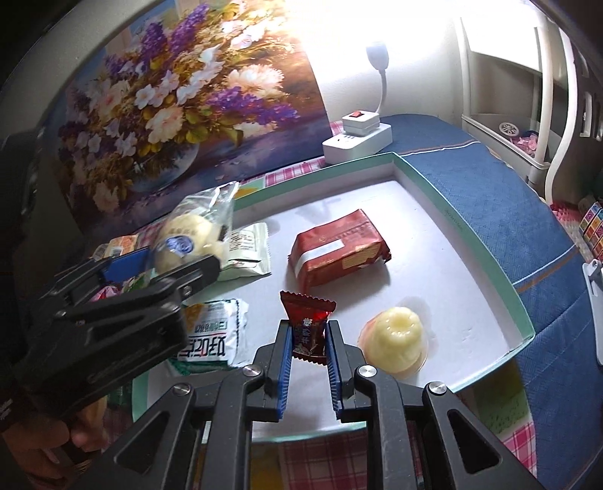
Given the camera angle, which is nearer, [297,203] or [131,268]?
[131,268]

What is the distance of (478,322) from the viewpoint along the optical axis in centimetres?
12.8

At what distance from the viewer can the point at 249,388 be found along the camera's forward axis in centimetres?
6.9

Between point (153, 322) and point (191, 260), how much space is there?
6.6 cm

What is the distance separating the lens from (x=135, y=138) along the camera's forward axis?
27.2 centimetres

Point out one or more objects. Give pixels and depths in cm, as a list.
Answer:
- red biscuit pack (339,245): 17.0 cm
- small dark red wrapped candy (307,324): 11.1 cm
- cake (192,241): 13.7 cm
- yellow jelly cup (396,336): 10.9 cm

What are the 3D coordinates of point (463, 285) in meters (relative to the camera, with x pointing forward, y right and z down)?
(0.148, 0.122, 0.016)

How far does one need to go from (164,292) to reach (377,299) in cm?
13.9

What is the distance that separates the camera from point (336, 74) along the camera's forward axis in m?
0.326

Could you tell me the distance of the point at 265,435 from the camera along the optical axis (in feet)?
0.405

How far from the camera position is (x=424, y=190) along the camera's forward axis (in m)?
0.195

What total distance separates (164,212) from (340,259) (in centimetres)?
35.9

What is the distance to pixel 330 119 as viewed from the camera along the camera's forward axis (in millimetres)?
397

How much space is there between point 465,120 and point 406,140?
20.8cm

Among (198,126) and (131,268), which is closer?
(131,268)

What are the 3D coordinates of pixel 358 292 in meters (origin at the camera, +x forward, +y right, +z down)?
(0.171, 0.041, 0.021)

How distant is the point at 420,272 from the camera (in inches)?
6.56

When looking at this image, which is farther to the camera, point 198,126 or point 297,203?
point 198,126
